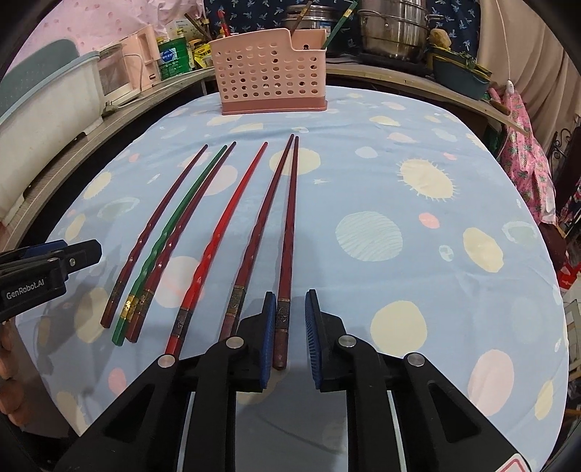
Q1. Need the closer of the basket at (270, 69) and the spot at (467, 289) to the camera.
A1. The spot at (467, 289)

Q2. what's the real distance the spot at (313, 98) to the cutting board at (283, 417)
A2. Cutting board not found

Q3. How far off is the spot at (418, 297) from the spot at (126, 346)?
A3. About 198 millimeters

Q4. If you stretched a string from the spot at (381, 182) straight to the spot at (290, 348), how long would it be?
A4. About 162 millimeters

